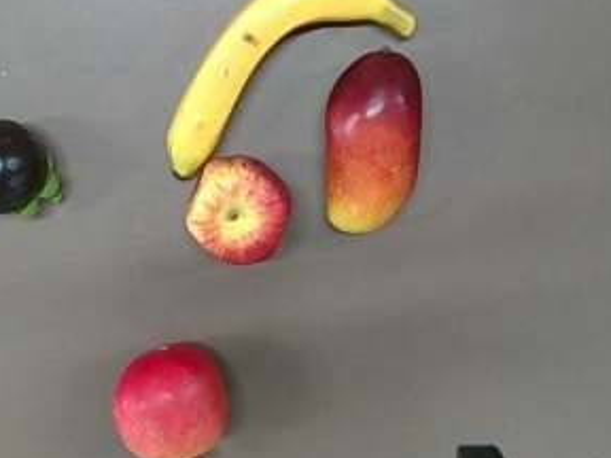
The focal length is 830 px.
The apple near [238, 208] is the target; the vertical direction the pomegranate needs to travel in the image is up.
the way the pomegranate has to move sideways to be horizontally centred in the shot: right.
